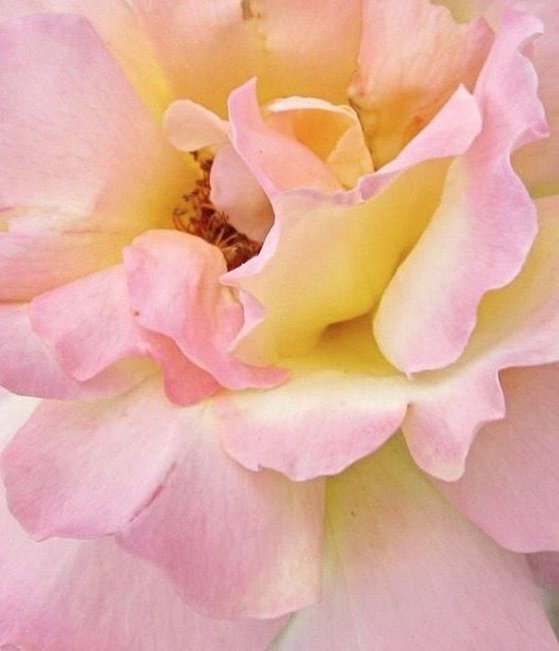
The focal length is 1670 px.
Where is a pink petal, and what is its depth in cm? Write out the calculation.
Location: (471, 222)
Opposite edges: (410, 372), (537, 23)
Apparent size = √((537 − 410)² + (372 − 23)²) = 371 px
Real size ≈ 4.3 cm
Distance = focal length × real size / apparent size = 1670 × 4.3 / 371 = 19.4 cm
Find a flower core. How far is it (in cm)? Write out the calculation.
Location: (212, 221)
Opposite edges: (195, 154), (241, 264)
Apparent size = √((241 − 195)² + (264 − 154)²) = 119 px
Real size ≈ 1.7 cm
Distance = focal length × real size / apparent size = 1670 × 1.7 / 119 = 23.9 cm
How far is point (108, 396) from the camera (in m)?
0.21
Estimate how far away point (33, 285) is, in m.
0.22
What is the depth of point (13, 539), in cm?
22.6
